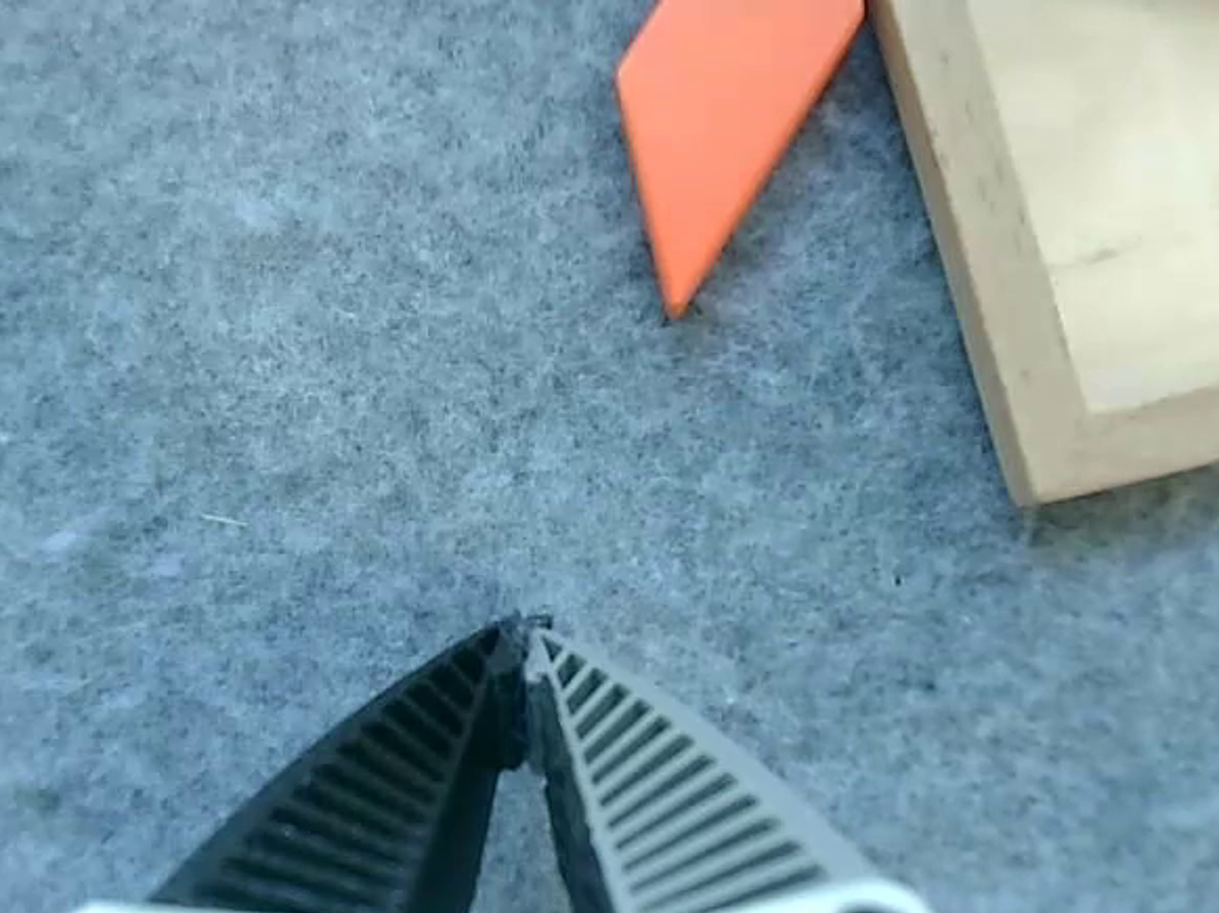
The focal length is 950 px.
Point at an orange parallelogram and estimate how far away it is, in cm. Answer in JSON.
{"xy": [722, 78], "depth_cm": 12.6}
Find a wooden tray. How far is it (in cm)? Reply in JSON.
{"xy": [1071, 124], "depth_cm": 12.7}
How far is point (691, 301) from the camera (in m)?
0.134
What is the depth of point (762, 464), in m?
0.131
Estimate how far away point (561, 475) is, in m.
0.135
